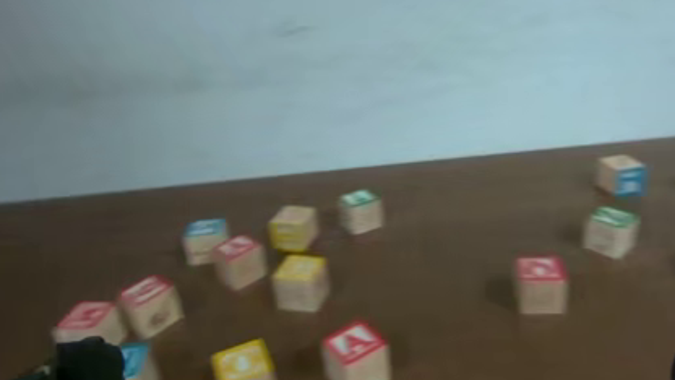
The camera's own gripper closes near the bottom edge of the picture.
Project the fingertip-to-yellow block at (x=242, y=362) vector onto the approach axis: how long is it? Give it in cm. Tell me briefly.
About 16.8 cm.

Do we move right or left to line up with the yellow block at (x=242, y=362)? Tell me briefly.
Left, judging by the image.

